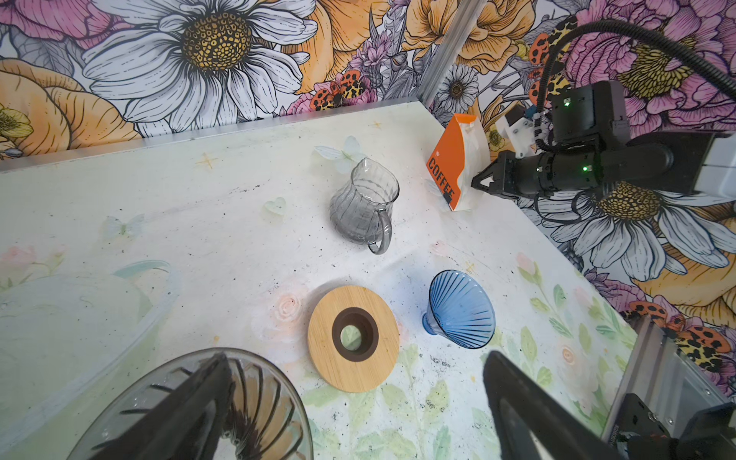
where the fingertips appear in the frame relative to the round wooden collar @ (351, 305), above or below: below
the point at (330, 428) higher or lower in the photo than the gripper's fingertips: lower
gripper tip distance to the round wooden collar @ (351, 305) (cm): 26
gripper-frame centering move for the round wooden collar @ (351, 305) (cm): left by 1 / down by 16
